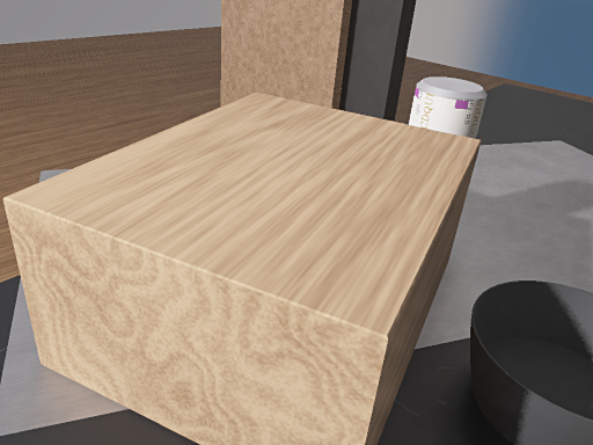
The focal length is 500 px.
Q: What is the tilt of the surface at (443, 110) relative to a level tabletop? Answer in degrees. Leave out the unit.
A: 90
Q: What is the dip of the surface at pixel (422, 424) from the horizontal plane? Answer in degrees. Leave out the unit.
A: 0
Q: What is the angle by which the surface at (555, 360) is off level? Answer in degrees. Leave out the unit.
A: 0
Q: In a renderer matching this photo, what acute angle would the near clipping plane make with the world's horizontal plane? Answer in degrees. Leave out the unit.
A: 61
